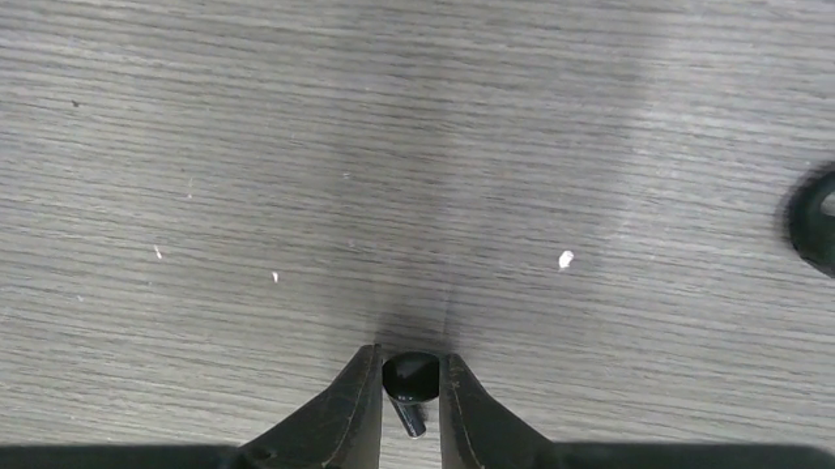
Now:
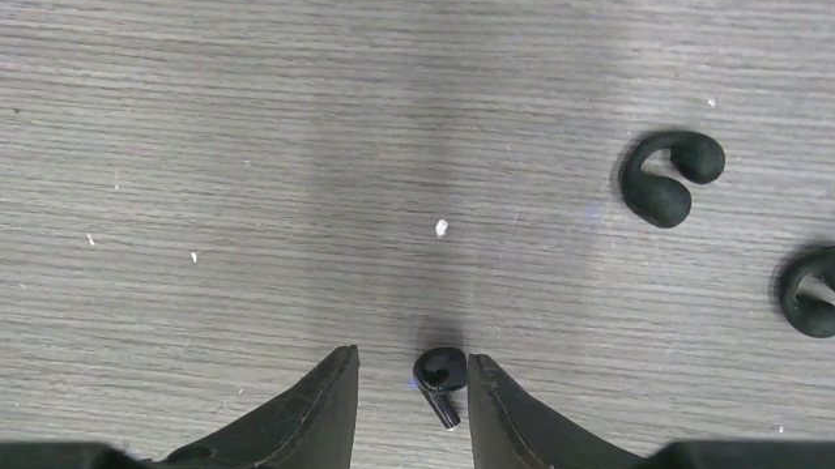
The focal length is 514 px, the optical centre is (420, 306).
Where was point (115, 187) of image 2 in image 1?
[188, 196]
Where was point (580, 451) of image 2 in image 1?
on the gripper
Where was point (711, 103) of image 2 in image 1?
out of view
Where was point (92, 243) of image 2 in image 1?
[159, 256]
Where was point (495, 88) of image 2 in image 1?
[655, 103]
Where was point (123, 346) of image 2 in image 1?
[190, 366]
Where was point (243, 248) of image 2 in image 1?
[333, 271]
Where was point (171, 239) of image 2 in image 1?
[250, 257]
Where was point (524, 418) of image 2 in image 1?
on the gripper
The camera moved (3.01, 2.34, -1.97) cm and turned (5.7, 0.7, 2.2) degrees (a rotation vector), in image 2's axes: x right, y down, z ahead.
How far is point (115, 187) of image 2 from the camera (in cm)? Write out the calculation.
Match in image 1: (188, 196)
Lens distortion: small
Without the rotation = (188, 196) rotated by (-5.7, -0.7, -2.2) degrees = (181, 257)
Parallax in y = 257 - 187 = 70 px
Pixels from centre = 257 - 306 = -49 px
Depth = (focal length · move down - pixels from centre · move ahead) / parallax = (514 · 2.34 - (-49) · (-1.97)) / 70 = (1202.76 - 96.53) / 70 = 1106.23 / 70 = 15.8 cm
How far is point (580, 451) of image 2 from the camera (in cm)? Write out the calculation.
Match in image 1: it moves with the camera, so can't triangulate
Depth ≈ 7.8 cm
